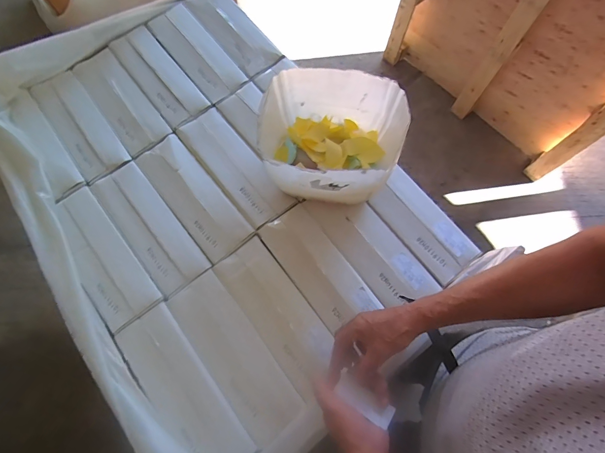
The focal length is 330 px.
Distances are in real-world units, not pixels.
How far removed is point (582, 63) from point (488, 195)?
0.61 meters

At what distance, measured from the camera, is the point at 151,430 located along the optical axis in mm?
543

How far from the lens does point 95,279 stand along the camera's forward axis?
0.65 m

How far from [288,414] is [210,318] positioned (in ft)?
0.72

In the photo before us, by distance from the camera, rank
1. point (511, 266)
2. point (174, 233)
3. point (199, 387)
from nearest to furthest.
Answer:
point (511, 266) → point (199, 387) → point (174, 233)

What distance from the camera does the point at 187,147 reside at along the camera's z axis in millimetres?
756

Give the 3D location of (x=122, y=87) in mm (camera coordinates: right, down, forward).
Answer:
(-437, -337, 806)

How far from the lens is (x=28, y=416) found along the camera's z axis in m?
1.27

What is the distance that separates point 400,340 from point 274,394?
0.27 m

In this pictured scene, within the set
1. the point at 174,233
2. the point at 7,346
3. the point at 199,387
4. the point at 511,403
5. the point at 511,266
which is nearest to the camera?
the point at 511,403

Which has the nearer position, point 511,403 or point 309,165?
point 511,403

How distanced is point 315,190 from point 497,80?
1436 millimetres

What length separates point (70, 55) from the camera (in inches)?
32.63

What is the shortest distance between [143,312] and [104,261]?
0.14 meters

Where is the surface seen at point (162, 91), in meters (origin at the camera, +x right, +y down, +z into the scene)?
(-0.338, -0.327, 0.802)

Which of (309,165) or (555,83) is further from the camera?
(555,83)

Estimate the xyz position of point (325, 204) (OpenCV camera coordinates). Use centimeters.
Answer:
(4.8, -4.5, 68.7)

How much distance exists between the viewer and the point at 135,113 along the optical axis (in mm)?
784

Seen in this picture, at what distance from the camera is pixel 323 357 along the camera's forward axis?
1.941 feet

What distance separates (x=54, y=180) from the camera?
70.9 centimetres

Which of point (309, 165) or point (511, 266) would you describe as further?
point (309, 165)

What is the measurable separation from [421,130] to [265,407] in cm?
160.8

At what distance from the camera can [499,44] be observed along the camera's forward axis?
1382mm
